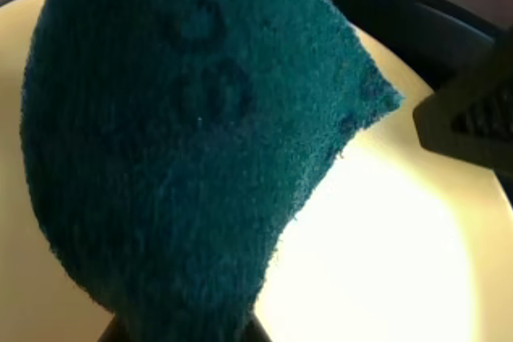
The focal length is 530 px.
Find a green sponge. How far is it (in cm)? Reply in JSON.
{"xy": [204, 85], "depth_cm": 6.7}
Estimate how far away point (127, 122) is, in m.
0.068
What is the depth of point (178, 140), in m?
0.067
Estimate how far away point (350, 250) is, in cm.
17.1
